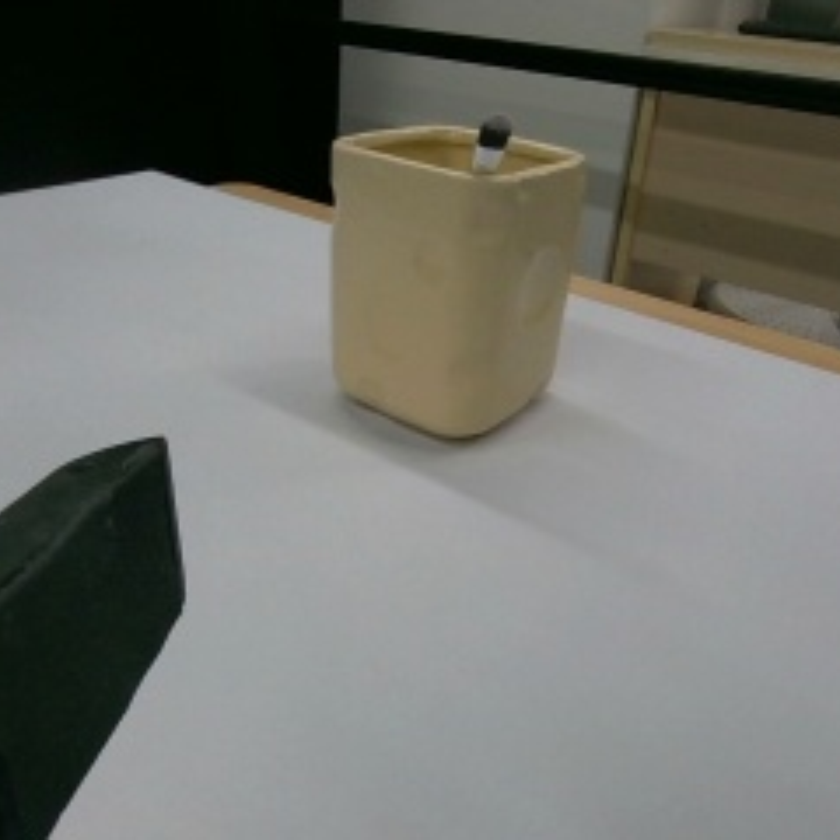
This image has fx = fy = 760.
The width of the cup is 0.094 m.
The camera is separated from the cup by 0.267 m.
